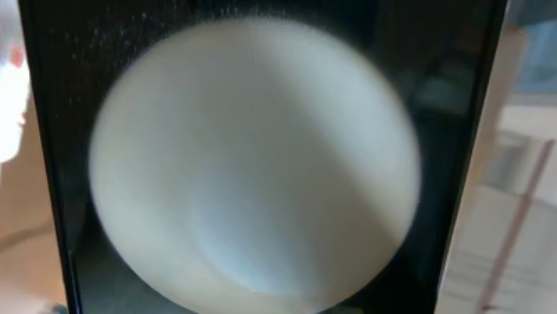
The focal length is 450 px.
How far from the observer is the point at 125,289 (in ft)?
0.272

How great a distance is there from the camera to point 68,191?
0.076m

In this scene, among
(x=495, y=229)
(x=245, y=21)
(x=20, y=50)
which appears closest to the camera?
(x=245, y=21)

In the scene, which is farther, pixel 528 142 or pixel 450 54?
pixel 528 142

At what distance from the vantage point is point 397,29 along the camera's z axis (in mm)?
70

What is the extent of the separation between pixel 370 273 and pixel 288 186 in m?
0.024

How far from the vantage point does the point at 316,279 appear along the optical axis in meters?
0.083

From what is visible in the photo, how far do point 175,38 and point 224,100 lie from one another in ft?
0.039

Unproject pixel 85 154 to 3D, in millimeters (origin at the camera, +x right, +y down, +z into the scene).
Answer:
(-32, 0, 73)

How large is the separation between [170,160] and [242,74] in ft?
0.060

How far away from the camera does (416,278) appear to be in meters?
0.085

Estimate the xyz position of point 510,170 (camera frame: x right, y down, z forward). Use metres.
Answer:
(1.413, 0.085, 2.840)

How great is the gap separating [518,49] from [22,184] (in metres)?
0.896

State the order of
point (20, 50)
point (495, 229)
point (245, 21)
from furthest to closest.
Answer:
point (495, 229)
point (20, 50)
point (245, 21)

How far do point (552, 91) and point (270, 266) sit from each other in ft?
9.721

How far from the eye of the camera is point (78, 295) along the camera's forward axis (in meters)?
0.084

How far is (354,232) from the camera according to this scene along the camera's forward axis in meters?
0.080

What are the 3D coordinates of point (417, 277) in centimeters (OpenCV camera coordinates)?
(2.6, 2.3, 8.5)

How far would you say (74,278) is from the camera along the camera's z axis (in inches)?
3.25

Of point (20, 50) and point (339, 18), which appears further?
point (20, 50)

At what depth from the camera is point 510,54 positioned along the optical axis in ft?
2.932

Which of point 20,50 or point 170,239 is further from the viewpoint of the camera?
point 20,50
